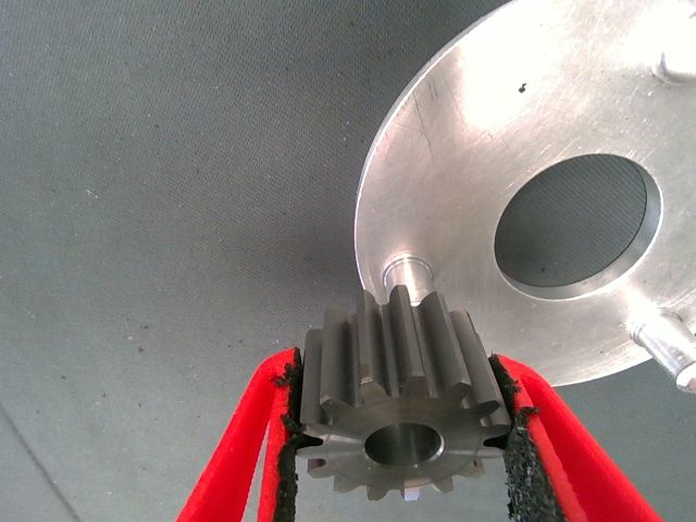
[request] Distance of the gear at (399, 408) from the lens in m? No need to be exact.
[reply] 0.07
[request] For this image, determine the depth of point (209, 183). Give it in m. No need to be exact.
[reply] 0.13
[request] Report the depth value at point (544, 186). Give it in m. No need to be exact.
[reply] 0.13
